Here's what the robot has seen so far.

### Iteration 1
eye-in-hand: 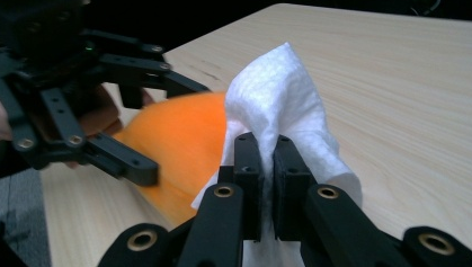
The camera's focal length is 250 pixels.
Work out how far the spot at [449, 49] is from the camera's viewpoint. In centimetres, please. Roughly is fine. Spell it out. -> thirty-three centimetres
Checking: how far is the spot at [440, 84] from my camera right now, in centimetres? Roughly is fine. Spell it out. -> twenty-eight centimetres
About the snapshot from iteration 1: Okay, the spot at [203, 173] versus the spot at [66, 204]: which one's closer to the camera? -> the spot at [203, 173]

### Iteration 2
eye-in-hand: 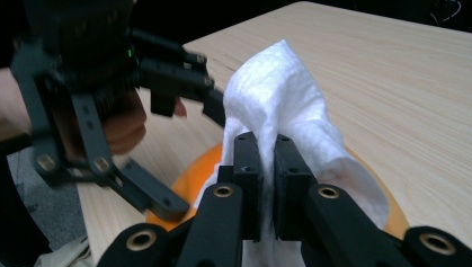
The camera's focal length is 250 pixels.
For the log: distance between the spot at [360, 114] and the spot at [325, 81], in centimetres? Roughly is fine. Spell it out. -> eight centimetres
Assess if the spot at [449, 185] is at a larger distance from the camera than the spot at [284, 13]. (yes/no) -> no

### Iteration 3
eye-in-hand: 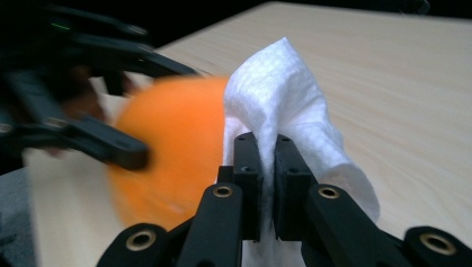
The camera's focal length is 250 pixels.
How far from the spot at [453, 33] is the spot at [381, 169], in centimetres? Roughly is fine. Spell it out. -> thirty-one centimetres
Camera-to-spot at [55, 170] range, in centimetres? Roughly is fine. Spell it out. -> twenty-seven centimetres
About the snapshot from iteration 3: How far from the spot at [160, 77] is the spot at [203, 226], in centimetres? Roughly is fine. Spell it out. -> fourteen centimetres
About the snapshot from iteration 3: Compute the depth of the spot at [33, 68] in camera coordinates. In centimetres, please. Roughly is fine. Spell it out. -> fifteen centimetres
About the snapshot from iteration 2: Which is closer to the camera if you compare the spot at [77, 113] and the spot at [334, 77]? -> the spot at [77, 113]
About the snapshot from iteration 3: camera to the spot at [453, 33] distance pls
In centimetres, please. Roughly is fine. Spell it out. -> thirty-six centimetres
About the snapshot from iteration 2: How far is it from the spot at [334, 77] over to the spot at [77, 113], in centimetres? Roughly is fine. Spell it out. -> thirty-three centimetres
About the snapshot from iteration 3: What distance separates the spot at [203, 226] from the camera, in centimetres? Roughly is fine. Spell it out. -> five centimetres
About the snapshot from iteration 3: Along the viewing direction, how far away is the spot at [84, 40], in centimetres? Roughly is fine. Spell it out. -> sixteen centimetres
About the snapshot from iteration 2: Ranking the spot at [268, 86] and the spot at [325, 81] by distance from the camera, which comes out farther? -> the spot at [325, 81]
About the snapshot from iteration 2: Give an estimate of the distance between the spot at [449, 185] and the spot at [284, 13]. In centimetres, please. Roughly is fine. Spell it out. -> fifty-one centimetres
